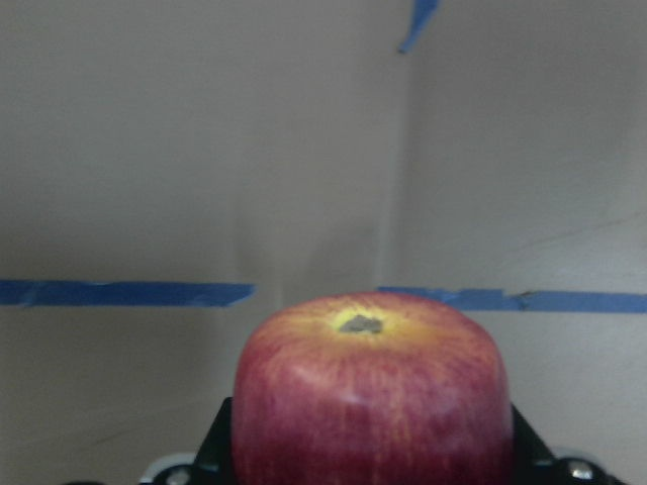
Prompt: Tell me the gap between the fingertips and the red apple. Round it. Don't use digits.
Response: Three centimetres

